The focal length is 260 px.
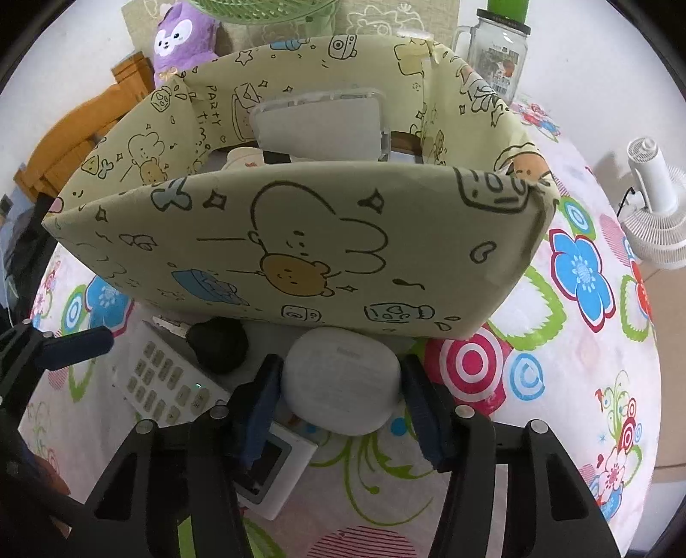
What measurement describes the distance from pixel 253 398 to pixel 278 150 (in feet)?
0.479

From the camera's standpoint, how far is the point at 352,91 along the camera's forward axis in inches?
4.94

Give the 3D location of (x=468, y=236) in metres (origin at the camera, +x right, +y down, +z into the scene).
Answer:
(0.025, -0.011, 0.047)

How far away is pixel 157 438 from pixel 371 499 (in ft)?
0.315

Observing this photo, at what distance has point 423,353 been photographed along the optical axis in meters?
0.125

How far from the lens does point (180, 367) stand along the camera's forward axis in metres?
0.107

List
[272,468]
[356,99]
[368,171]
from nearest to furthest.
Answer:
[368,171] < [272,468] < [356,99]

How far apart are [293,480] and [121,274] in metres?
0.119

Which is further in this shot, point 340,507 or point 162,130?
point 162,130

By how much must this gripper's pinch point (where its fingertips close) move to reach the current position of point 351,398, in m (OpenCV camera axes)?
(0.003, 0.004, -0.032)

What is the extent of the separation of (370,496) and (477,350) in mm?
91

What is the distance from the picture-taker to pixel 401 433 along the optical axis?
109mm

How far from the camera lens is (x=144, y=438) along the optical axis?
0.053 metres

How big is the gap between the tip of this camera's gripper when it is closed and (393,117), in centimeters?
16.4

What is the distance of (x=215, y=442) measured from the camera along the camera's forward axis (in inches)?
2.37

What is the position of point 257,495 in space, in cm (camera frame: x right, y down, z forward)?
(-3.6, 8.6, 8.4)

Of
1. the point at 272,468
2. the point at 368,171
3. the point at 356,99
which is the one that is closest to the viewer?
the point at 368,171

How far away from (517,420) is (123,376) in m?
0.217

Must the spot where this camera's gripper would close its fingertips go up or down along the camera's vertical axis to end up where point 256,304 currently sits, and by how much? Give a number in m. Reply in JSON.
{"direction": "up", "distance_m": 0.032}

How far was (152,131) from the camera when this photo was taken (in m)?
0.114

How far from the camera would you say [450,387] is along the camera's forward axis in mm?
116

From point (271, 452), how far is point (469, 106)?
160 millimetres

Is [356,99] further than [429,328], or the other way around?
[356,99]

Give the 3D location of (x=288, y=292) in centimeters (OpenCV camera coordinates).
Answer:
(-1.6, 0.0, 8.2)

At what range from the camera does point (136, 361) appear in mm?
109

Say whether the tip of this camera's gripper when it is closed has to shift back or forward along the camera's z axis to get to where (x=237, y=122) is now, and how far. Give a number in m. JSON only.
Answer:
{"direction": "forward", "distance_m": 0.030}
